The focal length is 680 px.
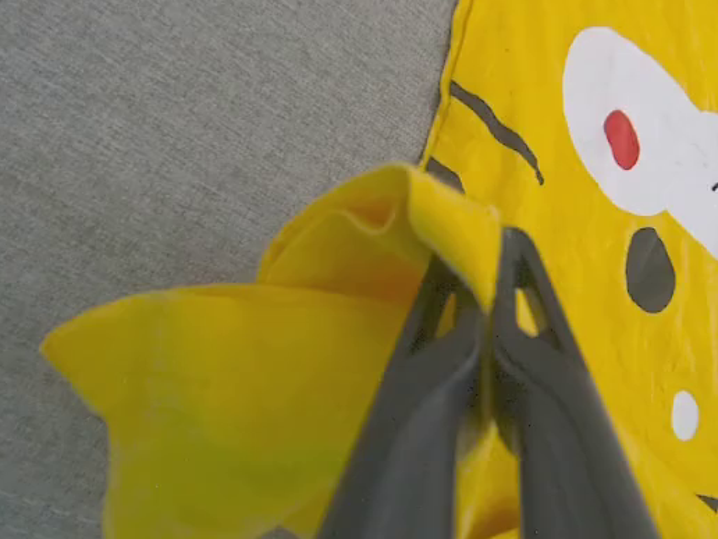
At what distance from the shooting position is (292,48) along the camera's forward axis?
0.641 feet

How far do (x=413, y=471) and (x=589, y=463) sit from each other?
0.056 ft

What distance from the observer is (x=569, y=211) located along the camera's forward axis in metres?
0.232

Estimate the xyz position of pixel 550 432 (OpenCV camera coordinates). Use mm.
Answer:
(20, 17, 70)

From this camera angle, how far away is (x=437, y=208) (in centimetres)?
9.1

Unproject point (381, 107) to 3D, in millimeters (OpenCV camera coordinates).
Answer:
(7, -50, 207)

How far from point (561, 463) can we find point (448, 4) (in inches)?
7.60

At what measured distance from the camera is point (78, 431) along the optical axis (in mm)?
172

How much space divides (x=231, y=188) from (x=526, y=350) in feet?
0.404

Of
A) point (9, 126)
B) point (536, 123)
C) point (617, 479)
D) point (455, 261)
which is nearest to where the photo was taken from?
point (617, 479)

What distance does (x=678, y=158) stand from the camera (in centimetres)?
27.1

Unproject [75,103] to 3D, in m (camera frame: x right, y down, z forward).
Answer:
(-0.067, -0.040, 0.170)

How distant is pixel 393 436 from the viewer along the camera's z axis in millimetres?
71

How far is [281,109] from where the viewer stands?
192 mm

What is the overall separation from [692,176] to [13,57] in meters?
0.247

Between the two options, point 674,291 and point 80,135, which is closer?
point 80,135

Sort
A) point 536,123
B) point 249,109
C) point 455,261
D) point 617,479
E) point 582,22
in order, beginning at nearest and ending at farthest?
point 617,479, point 455,261, point 249,109, point 536,123, point 582,22

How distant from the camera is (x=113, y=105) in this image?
6.82 inches

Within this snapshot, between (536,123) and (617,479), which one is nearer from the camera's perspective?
(617,479)

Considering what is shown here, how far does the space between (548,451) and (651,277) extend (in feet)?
0.670

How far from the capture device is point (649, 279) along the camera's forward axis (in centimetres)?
24.9

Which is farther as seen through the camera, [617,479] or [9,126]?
[9,126]

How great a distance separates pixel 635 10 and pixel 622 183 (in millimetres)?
87
